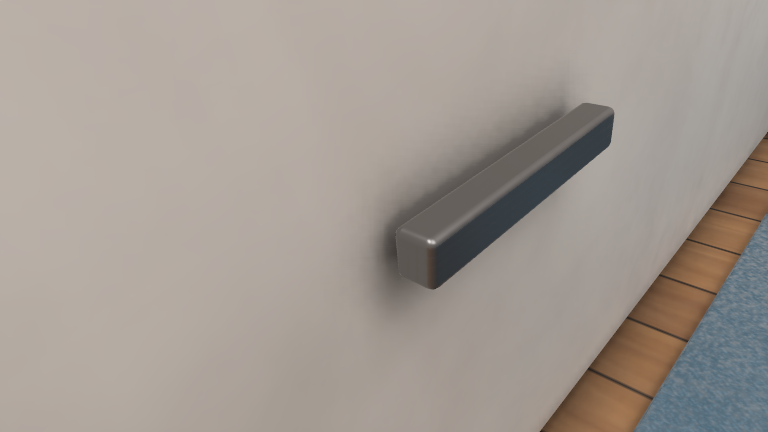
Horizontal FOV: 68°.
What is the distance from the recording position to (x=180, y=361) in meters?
0.214

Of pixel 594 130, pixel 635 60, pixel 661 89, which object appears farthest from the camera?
pixel 661 89

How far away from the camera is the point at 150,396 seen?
8.21 inches

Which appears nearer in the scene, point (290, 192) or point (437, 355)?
point (290, 192)

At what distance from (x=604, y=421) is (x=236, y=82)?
554 mm

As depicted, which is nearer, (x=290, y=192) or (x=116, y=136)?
(x=116, y=136)

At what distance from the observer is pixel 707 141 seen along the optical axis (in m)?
0.757

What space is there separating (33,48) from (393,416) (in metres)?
0.275

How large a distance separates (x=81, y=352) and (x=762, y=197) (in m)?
1.051

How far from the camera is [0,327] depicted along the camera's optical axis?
0.534ft

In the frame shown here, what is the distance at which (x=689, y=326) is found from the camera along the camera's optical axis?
704mm

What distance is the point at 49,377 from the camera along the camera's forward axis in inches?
7.01

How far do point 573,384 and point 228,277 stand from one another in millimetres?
505

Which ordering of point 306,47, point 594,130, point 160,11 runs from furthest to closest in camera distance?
point 594,130 > point 306,47 > point 160,11

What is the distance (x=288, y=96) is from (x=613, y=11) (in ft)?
0.987

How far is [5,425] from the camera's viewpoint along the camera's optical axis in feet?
0.565

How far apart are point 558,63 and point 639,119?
196mm

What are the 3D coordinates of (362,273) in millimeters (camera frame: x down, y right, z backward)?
(28, -11, -282)

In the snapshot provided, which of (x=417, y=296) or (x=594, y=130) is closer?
(x=417, y=296)

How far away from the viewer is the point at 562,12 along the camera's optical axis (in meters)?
0.356

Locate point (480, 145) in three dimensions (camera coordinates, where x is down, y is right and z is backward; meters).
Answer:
(-0.041, 0.056, -0.330)

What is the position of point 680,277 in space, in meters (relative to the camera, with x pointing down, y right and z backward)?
(0.085, 0.409, -0.786)

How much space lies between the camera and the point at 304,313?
0.258m
